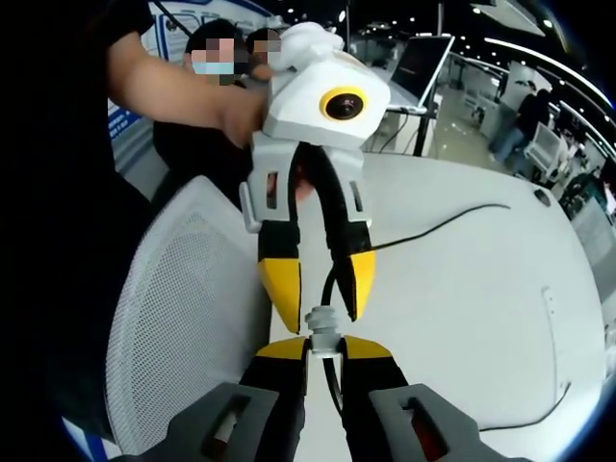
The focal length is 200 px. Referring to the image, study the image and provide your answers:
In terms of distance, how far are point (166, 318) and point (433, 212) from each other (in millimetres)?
489

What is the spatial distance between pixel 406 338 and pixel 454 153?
2742 millimetres

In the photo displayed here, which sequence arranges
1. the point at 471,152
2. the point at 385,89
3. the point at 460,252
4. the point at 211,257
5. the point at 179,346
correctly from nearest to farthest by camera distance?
the point at 385,89
the point at 179,346
the point at 211,257
the point at 460,252
the point at 471,152

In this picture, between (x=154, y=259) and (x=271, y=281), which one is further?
(x=154, y=259)

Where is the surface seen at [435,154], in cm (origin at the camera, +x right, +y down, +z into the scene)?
(140.8, -100.2, 198.0)

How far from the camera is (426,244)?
1.078 feet

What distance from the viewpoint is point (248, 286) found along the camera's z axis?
0.990ft

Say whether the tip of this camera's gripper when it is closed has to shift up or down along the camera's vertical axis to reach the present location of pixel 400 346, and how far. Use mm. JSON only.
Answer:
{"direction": "down", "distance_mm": 83}

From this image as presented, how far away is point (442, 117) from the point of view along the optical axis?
2730mm

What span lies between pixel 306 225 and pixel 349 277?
0.808ft

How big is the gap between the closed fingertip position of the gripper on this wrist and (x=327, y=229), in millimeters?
72

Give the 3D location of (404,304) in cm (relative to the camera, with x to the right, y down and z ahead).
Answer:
(12.8, 9.6, 26.8)

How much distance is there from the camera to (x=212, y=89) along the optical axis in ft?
0.49

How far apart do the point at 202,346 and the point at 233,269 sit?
125 mm

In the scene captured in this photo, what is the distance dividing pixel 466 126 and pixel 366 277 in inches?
169.83

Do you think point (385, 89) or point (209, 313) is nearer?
point (385, 89)

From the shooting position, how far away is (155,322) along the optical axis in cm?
16.5

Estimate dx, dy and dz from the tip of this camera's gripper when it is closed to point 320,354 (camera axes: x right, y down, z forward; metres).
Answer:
(-0.002, 0.005, -0.021)

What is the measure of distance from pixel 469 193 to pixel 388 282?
1.189ft

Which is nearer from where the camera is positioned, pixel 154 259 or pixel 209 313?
pixel 154 259

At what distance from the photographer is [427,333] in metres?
0.24

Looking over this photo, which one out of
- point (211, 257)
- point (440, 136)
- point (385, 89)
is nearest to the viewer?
point (385, 89)

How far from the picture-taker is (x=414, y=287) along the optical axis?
28.2cm

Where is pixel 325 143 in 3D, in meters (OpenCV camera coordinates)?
(0.006, -0.066, 0.131)

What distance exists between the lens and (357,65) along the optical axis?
8.3 cm

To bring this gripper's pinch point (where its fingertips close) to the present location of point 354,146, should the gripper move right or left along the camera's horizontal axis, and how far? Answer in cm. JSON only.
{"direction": "right", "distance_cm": 2.4}

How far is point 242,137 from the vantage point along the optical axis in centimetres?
15.0
